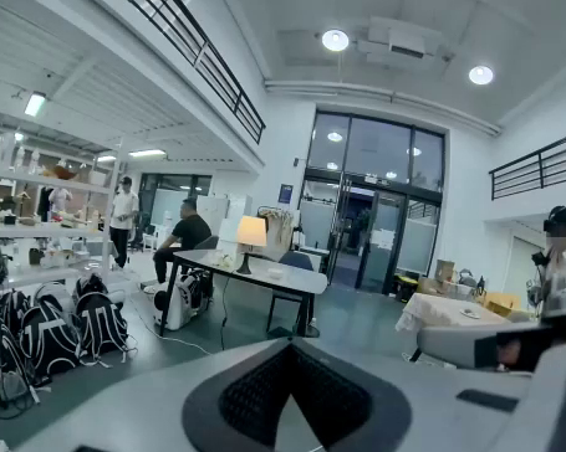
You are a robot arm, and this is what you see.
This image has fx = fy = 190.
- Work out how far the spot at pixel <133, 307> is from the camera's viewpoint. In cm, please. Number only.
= 157
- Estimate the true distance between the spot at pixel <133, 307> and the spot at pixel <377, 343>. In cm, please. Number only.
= 271
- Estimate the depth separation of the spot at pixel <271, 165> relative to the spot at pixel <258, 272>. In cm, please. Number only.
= 337
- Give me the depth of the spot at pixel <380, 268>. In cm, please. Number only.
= 408
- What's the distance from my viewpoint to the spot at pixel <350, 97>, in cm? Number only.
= 425
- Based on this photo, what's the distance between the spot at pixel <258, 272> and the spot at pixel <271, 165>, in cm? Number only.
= 383
